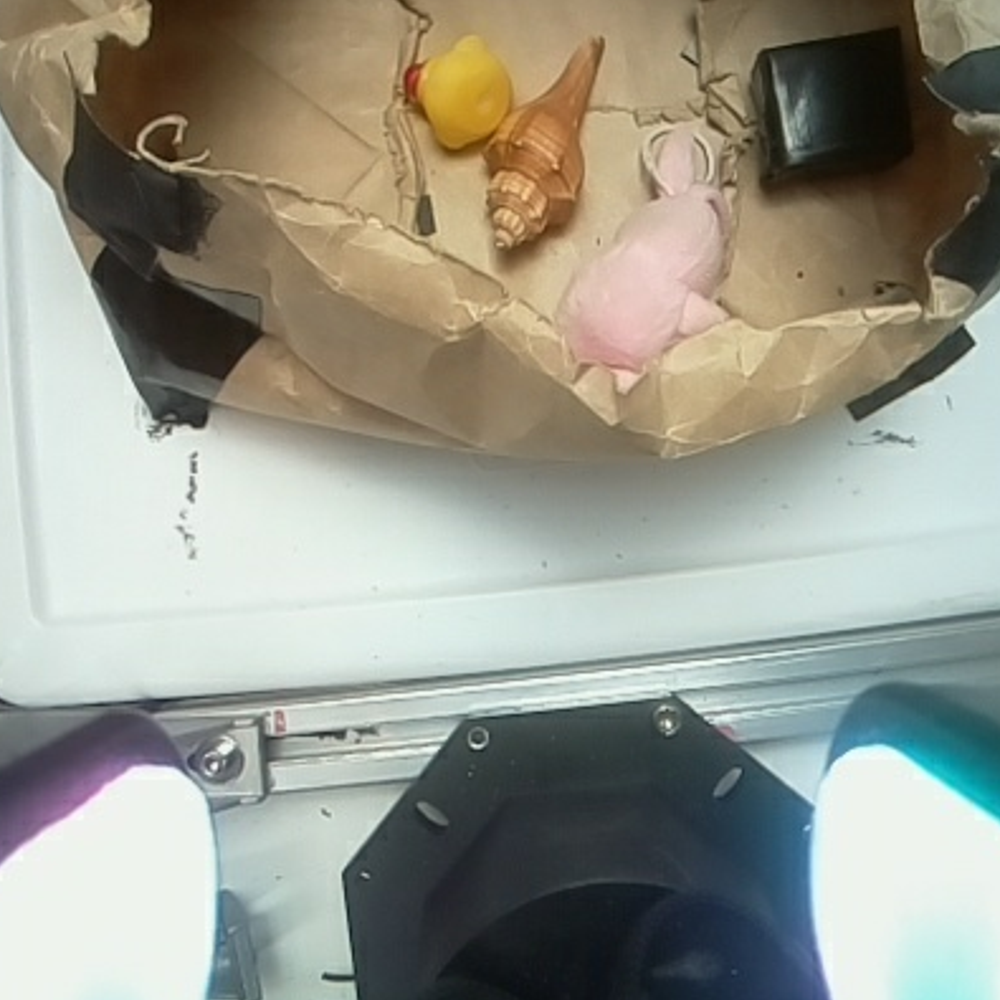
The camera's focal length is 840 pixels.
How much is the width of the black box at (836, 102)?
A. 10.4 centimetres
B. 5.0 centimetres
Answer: B. 5.0 centimetres
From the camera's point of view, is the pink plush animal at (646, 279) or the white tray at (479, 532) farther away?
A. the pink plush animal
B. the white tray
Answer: B. the white tray
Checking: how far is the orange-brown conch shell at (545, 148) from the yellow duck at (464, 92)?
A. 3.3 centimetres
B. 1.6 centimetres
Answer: A. 3.3 centimetres
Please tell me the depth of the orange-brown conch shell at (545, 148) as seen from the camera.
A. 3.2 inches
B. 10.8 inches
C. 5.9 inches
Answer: B. 10.8 inches
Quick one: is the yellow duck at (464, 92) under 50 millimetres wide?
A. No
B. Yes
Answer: B. Yes
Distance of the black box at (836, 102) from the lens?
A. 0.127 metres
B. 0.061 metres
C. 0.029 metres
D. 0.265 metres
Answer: D. 0.265 metres
